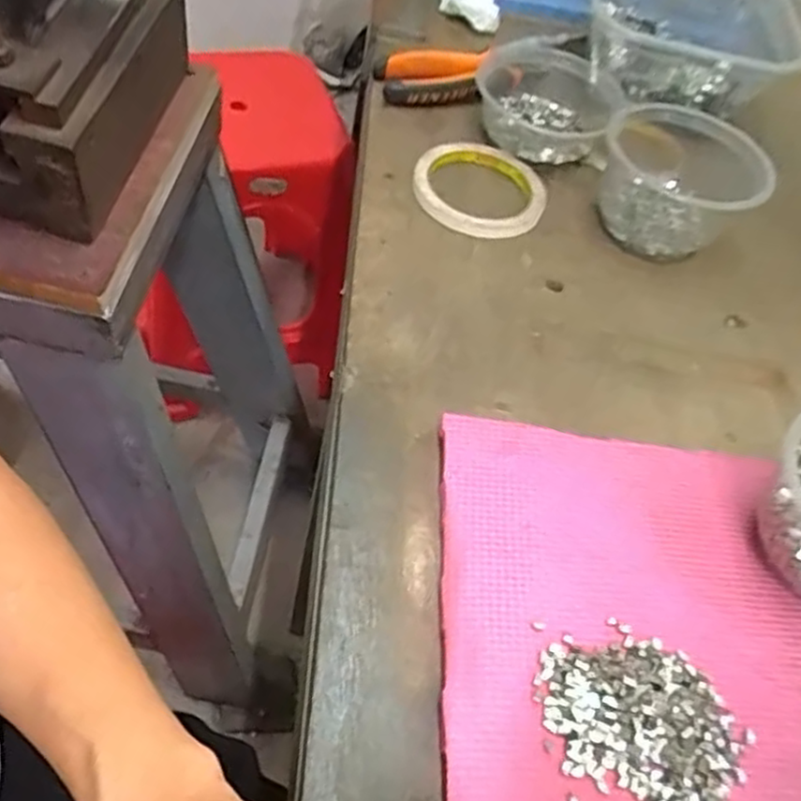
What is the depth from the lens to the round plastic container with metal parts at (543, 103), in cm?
58.0
